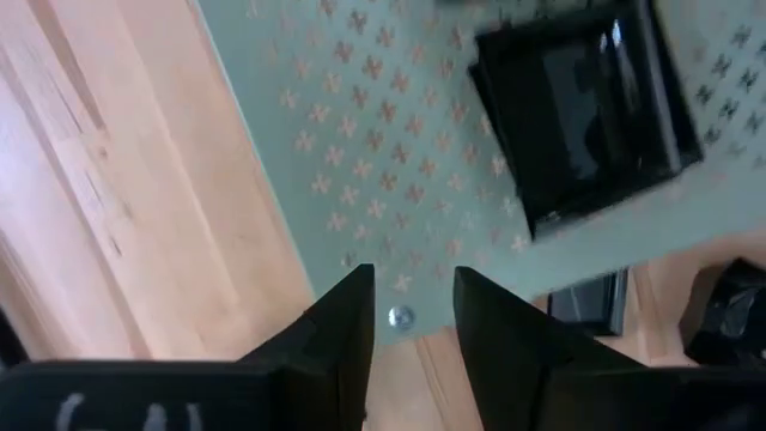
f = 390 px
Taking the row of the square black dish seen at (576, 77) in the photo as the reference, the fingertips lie below it.
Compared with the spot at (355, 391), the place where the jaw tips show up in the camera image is higher.
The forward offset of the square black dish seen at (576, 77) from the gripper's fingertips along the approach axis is 4 cm.
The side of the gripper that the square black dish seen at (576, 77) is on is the right.
